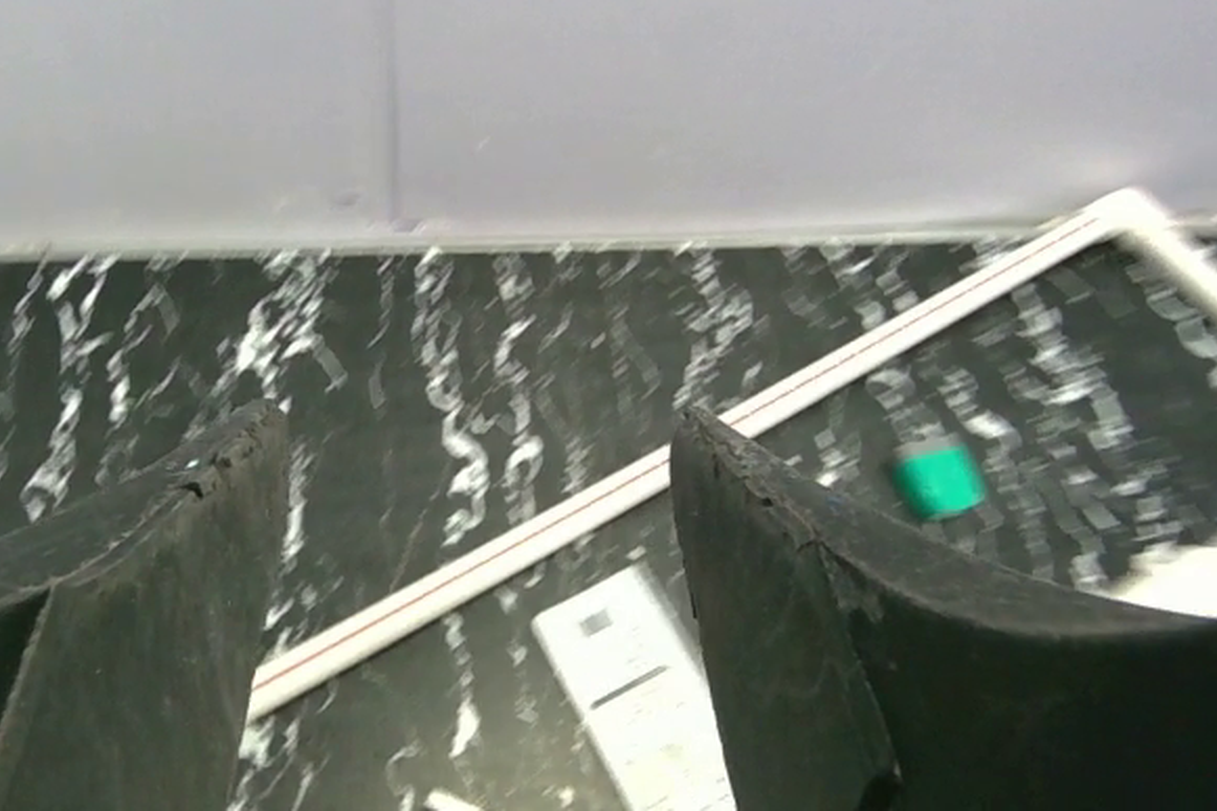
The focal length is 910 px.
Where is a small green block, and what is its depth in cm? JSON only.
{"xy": [935, 464], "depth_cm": 62.3}
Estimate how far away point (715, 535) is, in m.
0.121
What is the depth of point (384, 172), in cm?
68.6
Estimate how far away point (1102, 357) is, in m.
0.709
